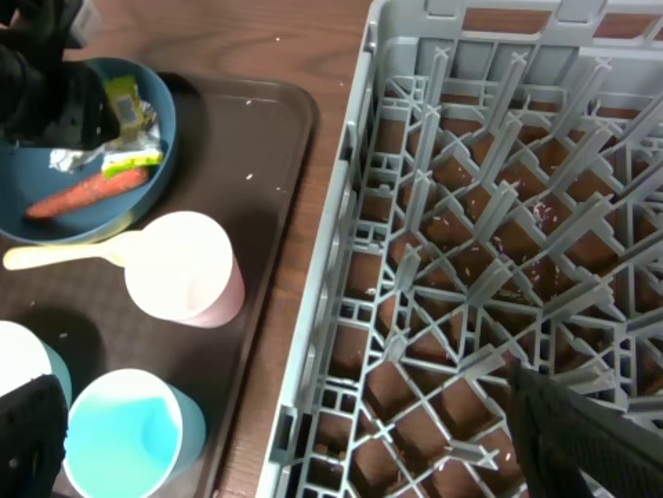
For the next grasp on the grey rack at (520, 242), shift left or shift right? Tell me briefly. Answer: In this image, the grey rack at (520, 242) sits on the gripper's right.
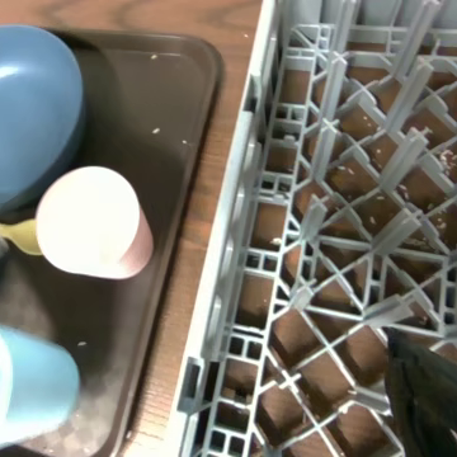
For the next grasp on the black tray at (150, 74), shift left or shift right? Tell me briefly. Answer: In this image, the black tray at (150, 74) sits on the gripper's left.
